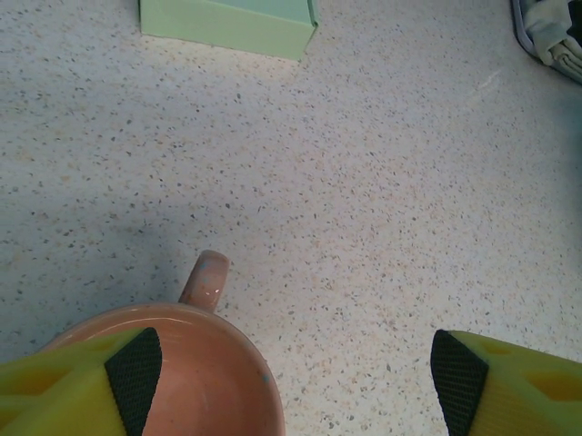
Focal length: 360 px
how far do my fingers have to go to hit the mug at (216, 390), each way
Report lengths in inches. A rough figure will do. 2 inches to the left; 4 inches down; 2 inches forward
